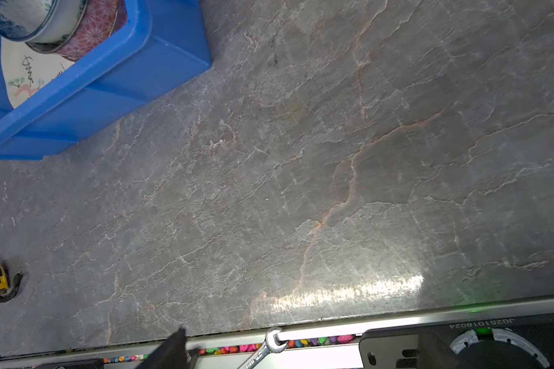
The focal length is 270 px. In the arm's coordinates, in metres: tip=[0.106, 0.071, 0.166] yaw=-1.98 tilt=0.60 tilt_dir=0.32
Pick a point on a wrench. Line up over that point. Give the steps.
Wrench: pixel (270, 347)
Where the gripper would land: (372, 248)
Offset right in the image ≈ -0.105 m
Offset up in the image ≈ -0.108 m
Image right, in the arm's axes = (cos(yaw), sin(yaw)) = (cos(-1.98), sin(-1.98)) = (-0.398, -0.917)
Image up, in the arm's axes = (-sin(yaw), cos(yaw)) = (0.917, -0.398)
Move = offset right × image right + offset up × image up = -0.105 × (-0.398, -0.917) + (-0.108) × (0.917, -0.398) = (-0.057, 0.139) m
Goal = tip + move = (0.106, 0.071) + (-0.057, 0.139) = (0.049, 0.210) m
Distance to move = √((-0.057)² + 0.139²) = 0.150 m
Lined up to begin with (within 0.02 m)? 0.150 ≥ 0.02, so no
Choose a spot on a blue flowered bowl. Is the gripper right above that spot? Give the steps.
Blue flowered bowl: pixel (23, 9)
Where the gripper would land: (372, 248)
Offset right in the image ≈ -0.259 m
Offset up in the image ≈ 0.187 m
Image right, in the arm's axes = (cos(yaw), sin(yaw)) = (cos(-1.98), sin(-1.98)) = (-0.398, -0.917)
Image up, in the arm's axes = (-sin(yaw), cos(yaw)) = (0.917, -0.398)
Move = offset right × image right + offset up × image up = -0.259 × (-0.398, -0.917) + 0.187 × (0.917, -0.398) = (0.275, 0.163) m
Goal = tip + move = (0.106, 0.071) + (0.275, 0.163) = (0.381, 0.234) m
Distance to move = √(0.275² + 0.163²) = 0.320 m
Lined up (within 0.02 m)? 0.320 ≥ 0.02, so no
